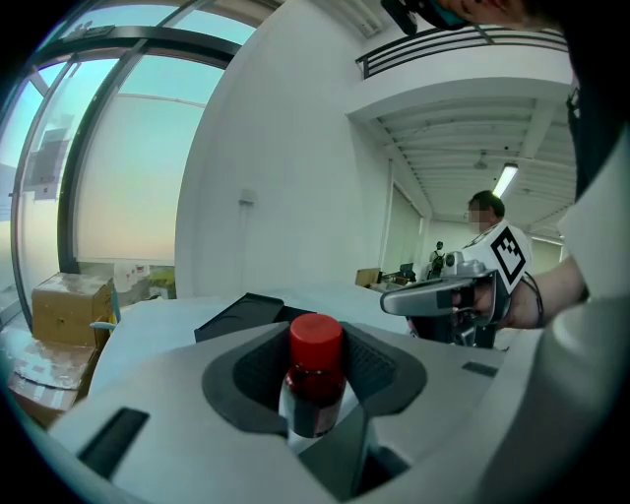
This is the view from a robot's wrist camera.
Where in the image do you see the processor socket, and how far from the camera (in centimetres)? no processor socket in this image
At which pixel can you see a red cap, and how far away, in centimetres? column 316, row 341, 7.8 centimetres
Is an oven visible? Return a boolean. false
